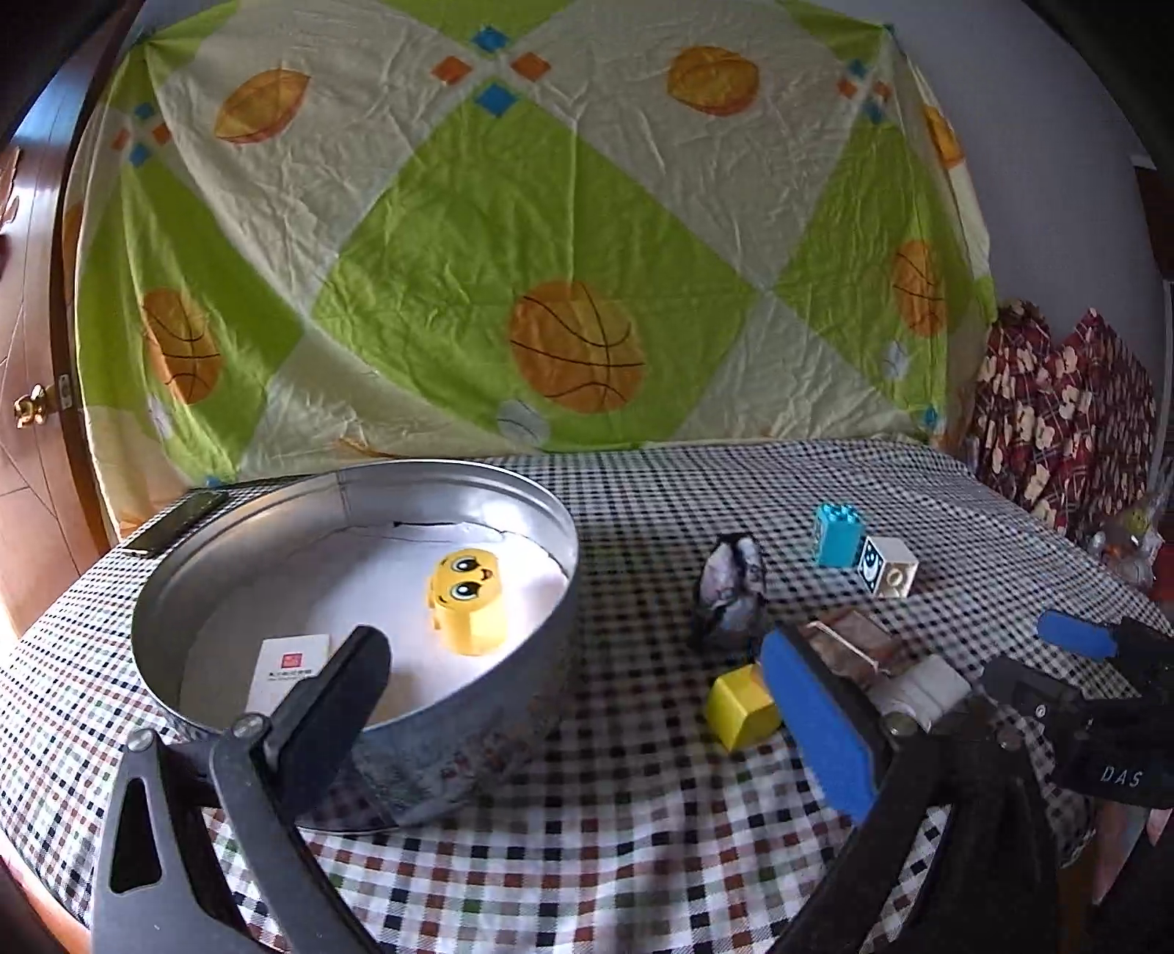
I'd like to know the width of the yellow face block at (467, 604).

3.8 centimetres.

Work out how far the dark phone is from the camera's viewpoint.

40.0 centimetres.

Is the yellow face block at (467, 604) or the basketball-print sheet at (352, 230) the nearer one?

The yellow face block.

